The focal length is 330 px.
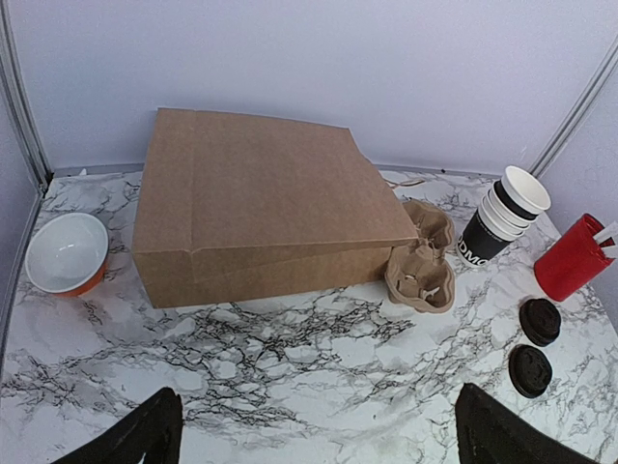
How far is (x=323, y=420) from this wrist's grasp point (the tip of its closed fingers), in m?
0.28

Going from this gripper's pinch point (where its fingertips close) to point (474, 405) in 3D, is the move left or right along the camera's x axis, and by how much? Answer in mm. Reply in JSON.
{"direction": "right", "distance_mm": 46}

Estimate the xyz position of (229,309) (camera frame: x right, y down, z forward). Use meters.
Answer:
(-0.105, 0.087, 0.384)

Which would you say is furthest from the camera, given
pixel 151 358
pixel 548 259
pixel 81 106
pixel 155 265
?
pixel 548 259

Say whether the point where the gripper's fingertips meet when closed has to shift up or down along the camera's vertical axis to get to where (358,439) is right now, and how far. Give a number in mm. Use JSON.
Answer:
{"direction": "down", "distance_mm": 172}

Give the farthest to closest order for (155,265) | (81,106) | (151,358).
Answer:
1. (81,106)
2. (151,358)
3. (155,265)

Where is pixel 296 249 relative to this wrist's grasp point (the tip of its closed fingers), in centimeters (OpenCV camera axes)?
(-1.9, -4.1, 23.9)

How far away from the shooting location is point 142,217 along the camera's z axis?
0.29m

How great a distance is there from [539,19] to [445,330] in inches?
23.91

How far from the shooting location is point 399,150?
2.117 feet

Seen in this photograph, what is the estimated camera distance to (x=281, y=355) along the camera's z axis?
364 millimetres

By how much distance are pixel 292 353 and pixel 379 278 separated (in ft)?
0.55

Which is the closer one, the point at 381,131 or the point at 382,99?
the point at 382,99

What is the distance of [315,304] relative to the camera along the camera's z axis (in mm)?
417

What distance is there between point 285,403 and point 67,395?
25.4 centimetres

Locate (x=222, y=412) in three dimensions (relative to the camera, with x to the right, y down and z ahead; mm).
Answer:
(-99, 186, 306)

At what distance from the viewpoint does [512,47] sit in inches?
18.86

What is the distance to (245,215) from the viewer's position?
0.33 meters

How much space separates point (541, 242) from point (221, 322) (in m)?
0.69

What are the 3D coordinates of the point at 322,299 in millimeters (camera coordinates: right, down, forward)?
(9, 80, 423)

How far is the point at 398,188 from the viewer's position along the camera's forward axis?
0.61 m

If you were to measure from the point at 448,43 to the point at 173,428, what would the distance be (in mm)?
614

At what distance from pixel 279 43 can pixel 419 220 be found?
0.36 meters

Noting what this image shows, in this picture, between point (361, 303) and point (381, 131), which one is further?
point (381, 131)

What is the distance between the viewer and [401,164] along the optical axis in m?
0.68

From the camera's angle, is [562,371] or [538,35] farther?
[538,35]

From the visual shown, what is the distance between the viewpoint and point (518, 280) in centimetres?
53.2
